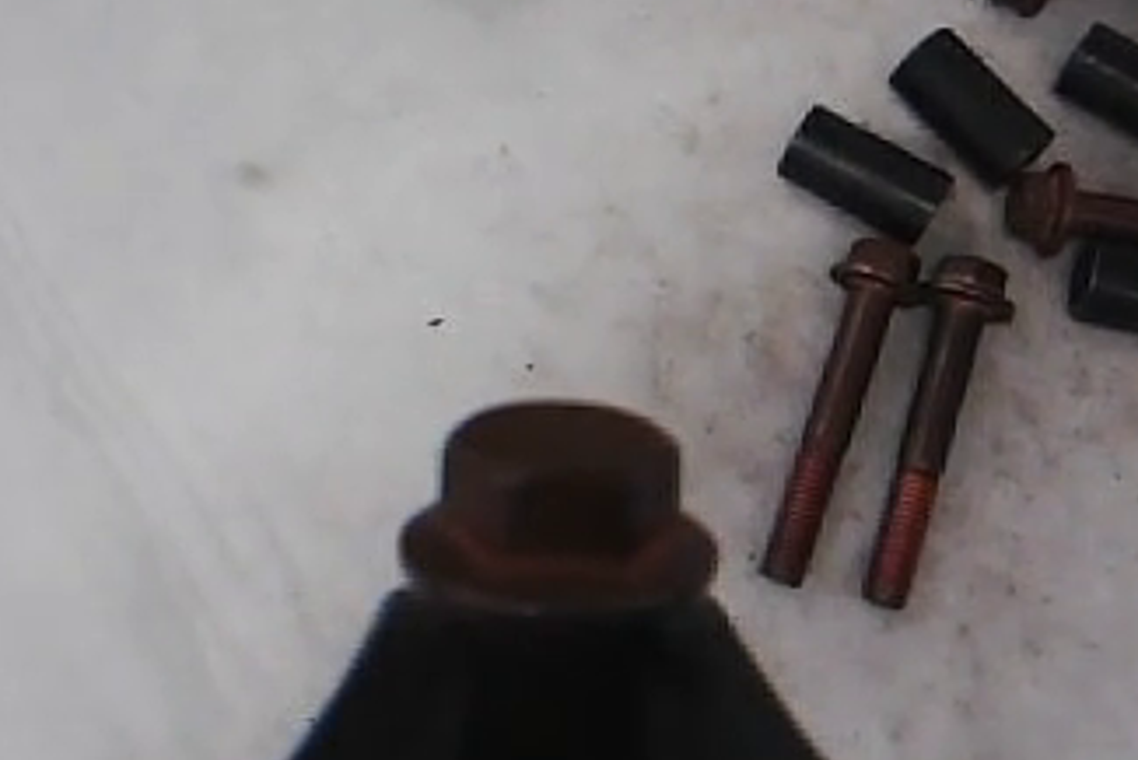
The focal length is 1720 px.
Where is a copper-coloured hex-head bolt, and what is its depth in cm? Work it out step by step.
Position in the image: (968, 288)
Edges: (909, 601), (977, 261)
Size in the image = sqrt((977 - 909)^2 + (601 - 261)^2) = 347 px
Physical size ≈ 7.0 cm
Distance = focal length * physical size / size in the image = 1720 * 7.0 / 347 = 34.7 cm
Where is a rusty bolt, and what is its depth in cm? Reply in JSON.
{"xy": [561, 516], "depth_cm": 10.8}
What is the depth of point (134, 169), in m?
0.382
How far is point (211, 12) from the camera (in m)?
0.395
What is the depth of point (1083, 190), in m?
0.367
